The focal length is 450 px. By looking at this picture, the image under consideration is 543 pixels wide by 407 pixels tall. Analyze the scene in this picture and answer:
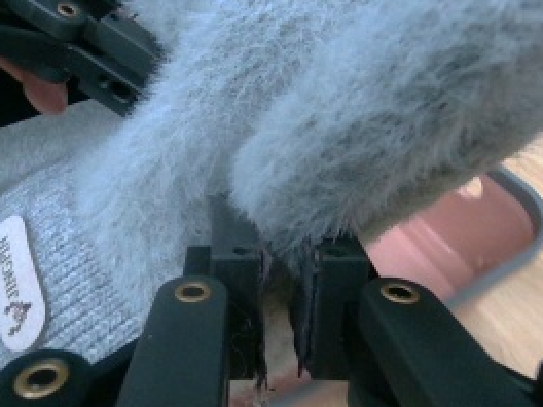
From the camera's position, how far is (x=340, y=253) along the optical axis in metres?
0.084

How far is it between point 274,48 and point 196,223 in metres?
0.040

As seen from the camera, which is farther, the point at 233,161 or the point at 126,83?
the point at 126,83

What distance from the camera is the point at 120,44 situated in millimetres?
119

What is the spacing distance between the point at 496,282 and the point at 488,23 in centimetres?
20.3

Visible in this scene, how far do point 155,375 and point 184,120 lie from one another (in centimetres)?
5.5

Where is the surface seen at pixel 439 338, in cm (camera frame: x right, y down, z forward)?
(2.3, 1.9, 6.5)

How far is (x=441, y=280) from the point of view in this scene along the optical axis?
0.336 metres

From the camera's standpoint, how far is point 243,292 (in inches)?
3.15

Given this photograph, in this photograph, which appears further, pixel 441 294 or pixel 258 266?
pixel 441 294

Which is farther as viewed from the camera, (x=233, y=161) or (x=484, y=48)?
(x=233, y=161)

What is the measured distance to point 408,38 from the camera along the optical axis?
3.03 inches

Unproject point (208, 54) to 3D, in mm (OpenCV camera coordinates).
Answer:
(-13, -31, 93)

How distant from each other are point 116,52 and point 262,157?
0.061 meters

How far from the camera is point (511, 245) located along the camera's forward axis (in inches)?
11.44

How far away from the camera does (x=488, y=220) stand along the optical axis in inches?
12.14

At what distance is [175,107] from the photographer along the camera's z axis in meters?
0.092

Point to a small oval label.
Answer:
(15, 282)
